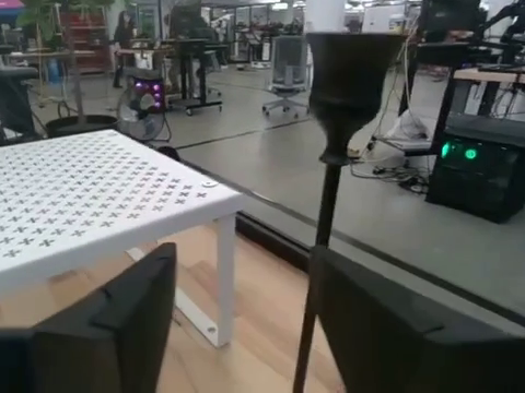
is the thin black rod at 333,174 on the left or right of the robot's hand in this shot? right
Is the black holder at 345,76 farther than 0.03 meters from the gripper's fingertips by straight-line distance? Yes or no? yes
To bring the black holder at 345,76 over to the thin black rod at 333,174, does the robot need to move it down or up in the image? down
